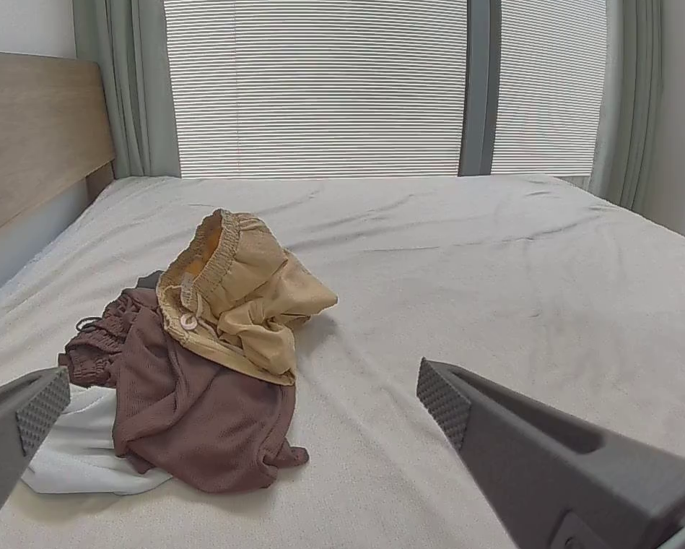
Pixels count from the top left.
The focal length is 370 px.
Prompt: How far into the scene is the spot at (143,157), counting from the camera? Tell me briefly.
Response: About 1.27 m from the camera.

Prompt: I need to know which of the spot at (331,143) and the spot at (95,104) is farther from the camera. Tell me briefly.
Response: The farther one is the spot at (331,143).

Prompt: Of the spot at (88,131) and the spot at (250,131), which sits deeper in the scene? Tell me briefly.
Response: The spot at (250,131) is more distant.

